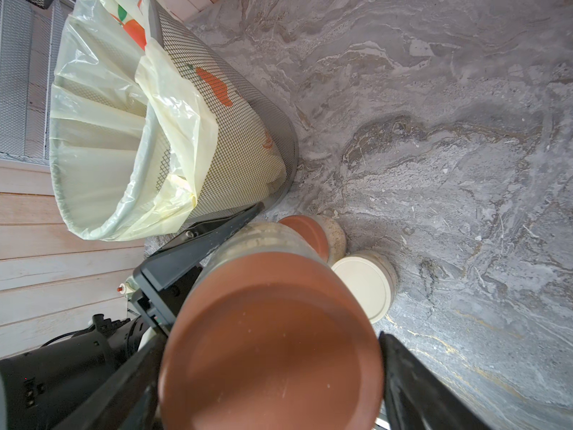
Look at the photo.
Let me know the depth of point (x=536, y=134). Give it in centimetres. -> roughly 28.3 centimetres
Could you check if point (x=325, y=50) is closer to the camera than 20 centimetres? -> nope
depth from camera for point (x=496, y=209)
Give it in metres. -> roughly 0.300 metres
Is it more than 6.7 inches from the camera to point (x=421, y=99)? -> yep
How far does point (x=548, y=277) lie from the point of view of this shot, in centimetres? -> roughly 27.8 centimetres
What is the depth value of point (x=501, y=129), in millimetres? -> roughly 297 millimetres
